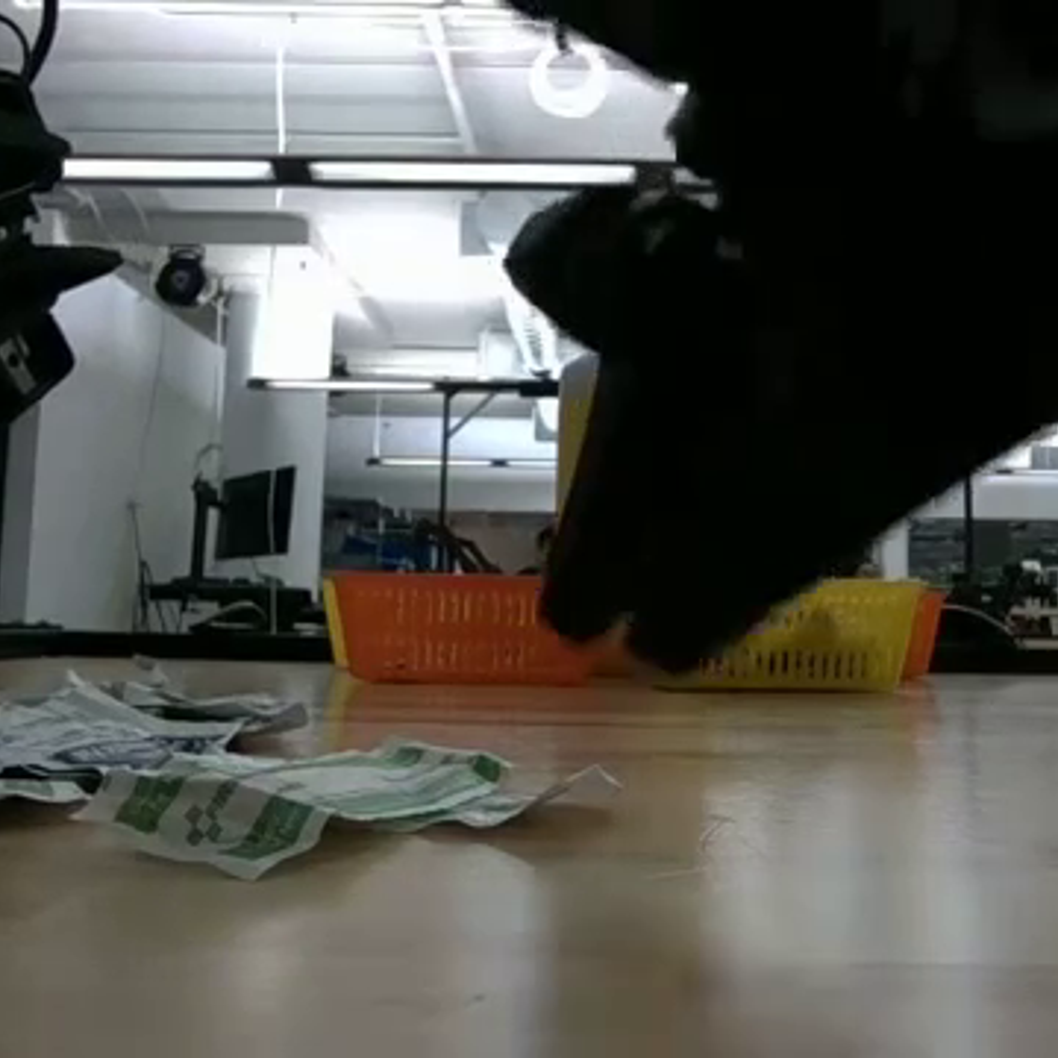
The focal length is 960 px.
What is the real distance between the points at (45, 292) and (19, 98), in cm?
11.2
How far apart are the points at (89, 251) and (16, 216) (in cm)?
10.3
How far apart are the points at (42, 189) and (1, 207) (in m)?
0.022
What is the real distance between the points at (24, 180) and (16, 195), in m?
0.008
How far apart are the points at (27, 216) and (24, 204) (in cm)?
0.5
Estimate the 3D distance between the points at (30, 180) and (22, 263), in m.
0.081
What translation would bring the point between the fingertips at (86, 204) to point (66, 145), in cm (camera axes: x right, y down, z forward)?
0.0, -1.5, -1.3
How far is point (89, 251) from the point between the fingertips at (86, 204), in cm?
2.2
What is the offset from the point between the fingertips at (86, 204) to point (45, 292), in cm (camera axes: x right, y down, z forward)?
-2.3, 2.7, 1.6
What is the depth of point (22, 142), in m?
0.314
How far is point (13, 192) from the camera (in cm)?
40.8
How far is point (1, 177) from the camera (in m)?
0.404
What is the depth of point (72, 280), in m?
0.347
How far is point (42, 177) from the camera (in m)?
0.414
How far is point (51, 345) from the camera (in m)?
0.428
